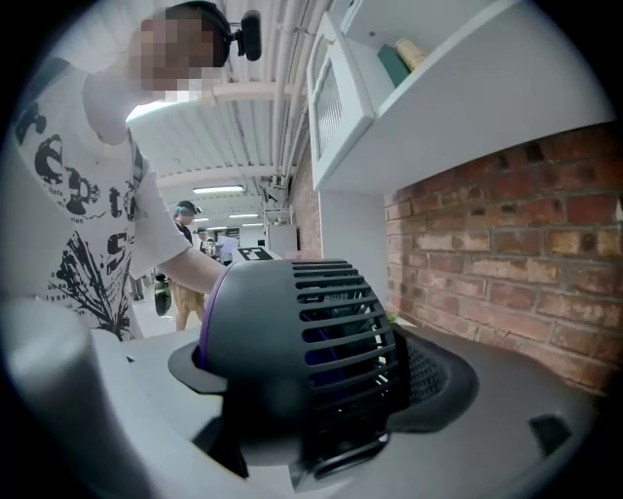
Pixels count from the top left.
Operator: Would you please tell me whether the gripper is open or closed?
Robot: I'm afraid it isn't clear from this photo whether the gripper is open or closed.
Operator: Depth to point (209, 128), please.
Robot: Looking through the camera, point (209, 128) is about 5.3 feet away.
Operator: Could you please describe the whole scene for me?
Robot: This is a wide, fisheye view of an indoor space, with a dark, rounded, slatted object on a light surface in the foreground. A person in a white printed T-shirt stands on the left, and other people can be seen further back under ceiling lights. On the right there is a brick wall with a white cabinet and shelf above.
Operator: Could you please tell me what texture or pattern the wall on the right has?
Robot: The wall on the right has a pattern of reddish-brown bricks separated by lighter mortar lines.
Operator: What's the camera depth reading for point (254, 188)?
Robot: Point (254, 188) is at a depth of 12.3 feet.
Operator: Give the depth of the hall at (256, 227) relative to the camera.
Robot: Measured from the camera, the hall at (256, 227) is 13.0 feet away.
